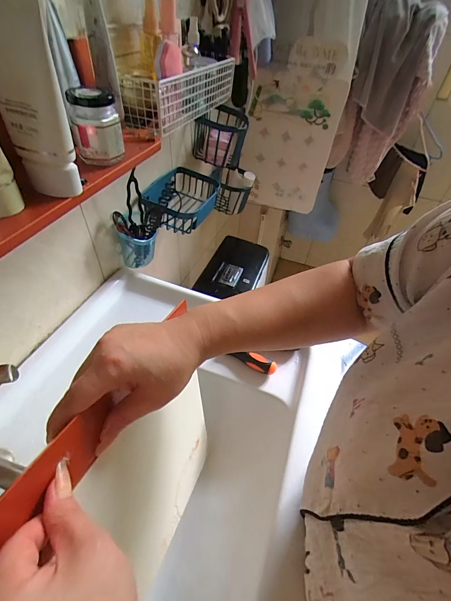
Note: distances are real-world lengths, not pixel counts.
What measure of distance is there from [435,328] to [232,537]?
38.9 cm

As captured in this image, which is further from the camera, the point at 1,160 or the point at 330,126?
the point at 330,126

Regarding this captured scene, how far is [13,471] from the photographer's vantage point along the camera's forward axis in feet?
0.929

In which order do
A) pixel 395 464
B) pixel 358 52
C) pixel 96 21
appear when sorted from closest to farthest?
1. pixel 395 464
2. pixel 96 21
3. pixel 358 52

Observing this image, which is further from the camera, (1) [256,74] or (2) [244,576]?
(1) [256,74]

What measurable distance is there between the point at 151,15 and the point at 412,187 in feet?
3.202

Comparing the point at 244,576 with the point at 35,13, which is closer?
the point at 35,13

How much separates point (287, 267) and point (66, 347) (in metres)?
1.728

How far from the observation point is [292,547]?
335 mm

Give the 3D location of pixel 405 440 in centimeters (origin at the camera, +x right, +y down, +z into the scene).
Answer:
(11.2, 8.7, 18.9)

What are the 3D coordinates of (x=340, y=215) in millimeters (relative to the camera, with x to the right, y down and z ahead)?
(588, -436, 1550)

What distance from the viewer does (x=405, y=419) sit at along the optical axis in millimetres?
195

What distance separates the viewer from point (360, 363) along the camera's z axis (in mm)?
266

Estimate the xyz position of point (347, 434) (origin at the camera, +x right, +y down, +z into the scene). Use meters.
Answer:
(0.092, 0.101, 0.229)

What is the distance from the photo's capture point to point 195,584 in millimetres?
374

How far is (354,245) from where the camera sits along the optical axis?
67.96 inches

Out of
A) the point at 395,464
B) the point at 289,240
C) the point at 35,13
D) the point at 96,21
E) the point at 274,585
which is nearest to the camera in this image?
the point at 395,464

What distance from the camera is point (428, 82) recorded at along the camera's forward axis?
0.875 metres

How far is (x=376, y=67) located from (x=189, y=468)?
108.6 centimetres

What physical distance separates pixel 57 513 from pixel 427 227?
0.338 m

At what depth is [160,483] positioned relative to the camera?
416mm

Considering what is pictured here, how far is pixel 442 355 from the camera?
195mm

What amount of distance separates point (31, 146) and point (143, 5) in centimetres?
35.6
